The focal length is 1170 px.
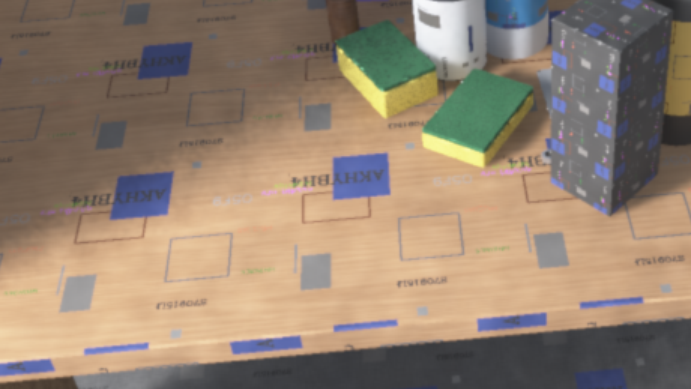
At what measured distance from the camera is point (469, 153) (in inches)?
44.38

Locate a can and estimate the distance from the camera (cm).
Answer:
(451, 17), 116.6 cm

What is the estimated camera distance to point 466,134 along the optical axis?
1.13 m

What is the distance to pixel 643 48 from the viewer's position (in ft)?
3.14

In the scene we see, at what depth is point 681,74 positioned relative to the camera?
1060 mm

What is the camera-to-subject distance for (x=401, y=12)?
1.33 m

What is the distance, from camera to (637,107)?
3.282 ft

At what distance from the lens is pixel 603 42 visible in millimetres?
942

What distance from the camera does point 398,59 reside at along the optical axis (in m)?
1.20
